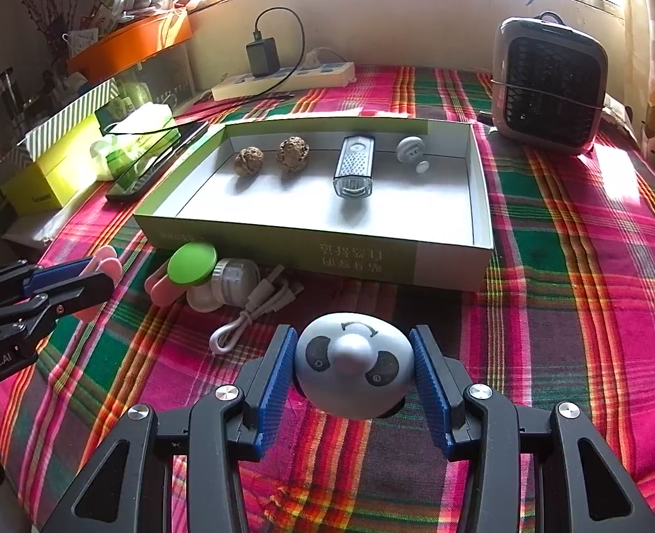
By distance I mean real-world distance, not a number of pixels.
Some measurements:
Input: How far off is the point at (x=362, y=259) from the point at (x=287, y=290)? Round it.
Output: ~0.05 meters
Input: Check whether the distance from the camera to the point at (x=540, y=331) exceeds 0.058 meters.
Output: yes
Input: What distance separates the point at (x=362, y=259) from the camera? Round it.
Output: ~0.16 meters
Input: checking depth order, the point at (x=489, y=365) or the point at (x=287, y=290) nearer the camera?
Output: the point at (x=489, y=365)
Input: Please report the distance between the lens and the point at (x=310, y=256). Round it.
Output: ~0.17 meters
